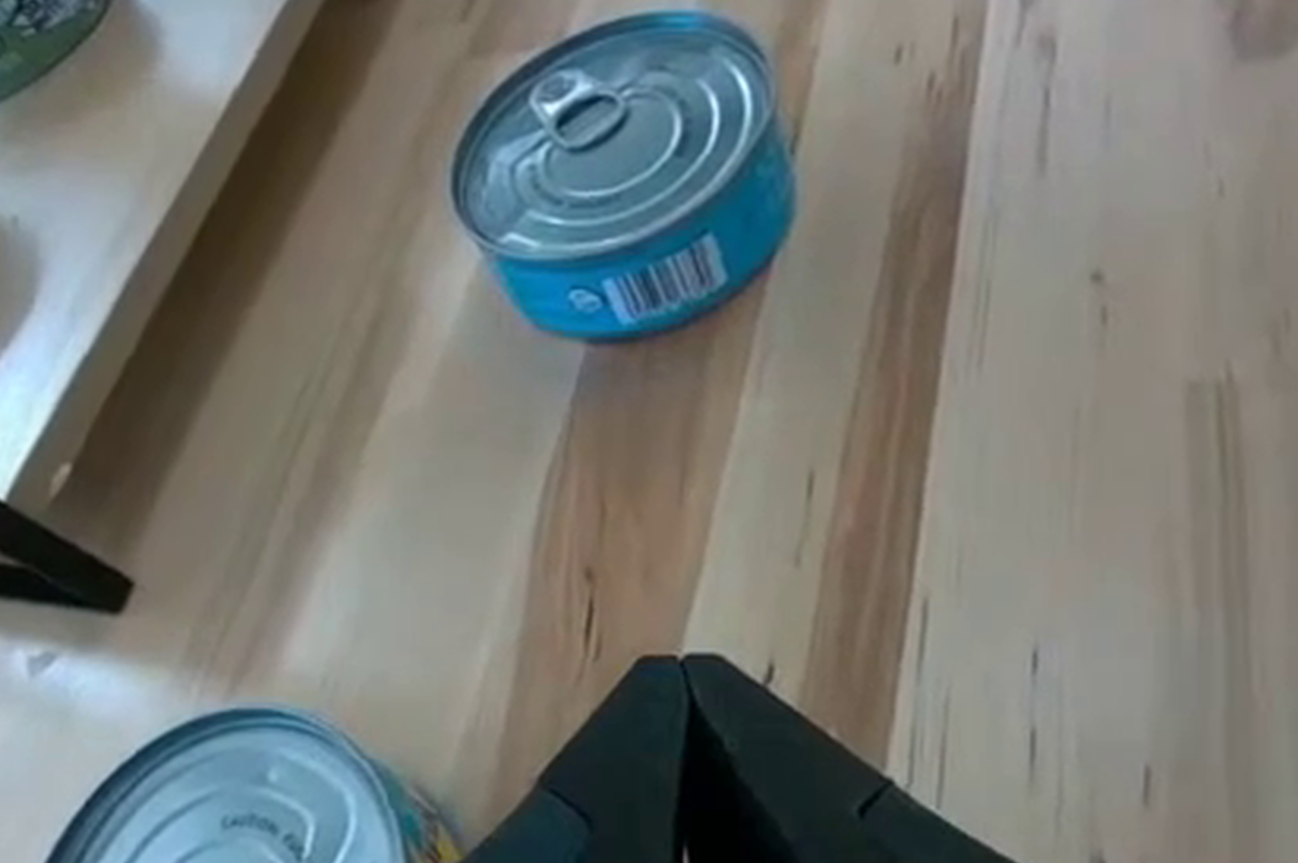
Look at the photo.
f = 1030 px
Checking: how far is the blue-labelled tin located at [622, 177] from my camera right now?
0.244 m from the camera.
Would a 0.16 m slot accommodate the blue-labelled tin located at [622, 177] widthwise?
yep
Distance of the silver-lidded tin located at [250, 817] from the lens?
Around 0.194 m.
